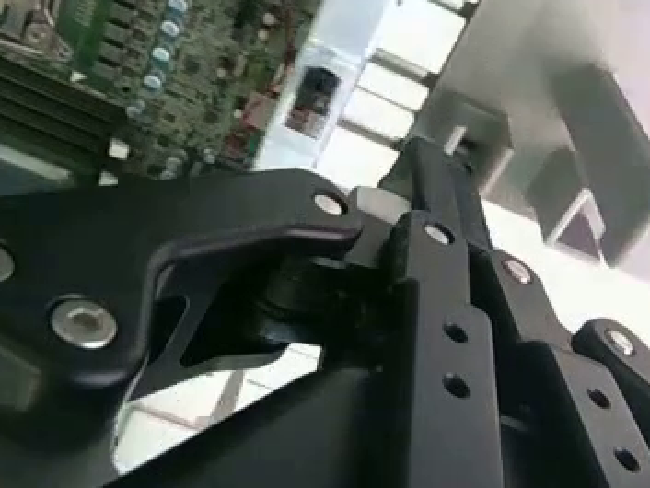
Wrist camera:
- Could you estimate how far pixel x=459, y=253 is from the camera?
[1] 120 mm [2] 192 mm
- 1
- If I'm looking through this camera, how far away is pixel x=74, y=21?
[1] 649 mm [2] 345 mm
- 2
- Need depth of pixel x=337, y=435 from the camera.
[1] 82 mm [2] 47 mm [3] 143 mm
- 1
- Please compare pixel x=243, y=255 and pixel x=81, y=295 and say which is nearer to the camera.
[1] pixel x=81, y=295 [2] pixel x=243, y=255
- 1
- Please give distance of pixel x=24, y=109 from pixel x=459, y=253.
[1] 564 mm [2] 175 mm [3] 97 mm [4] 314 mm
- 4
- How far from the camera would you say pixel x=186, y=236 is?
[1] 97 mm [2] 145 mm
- 1
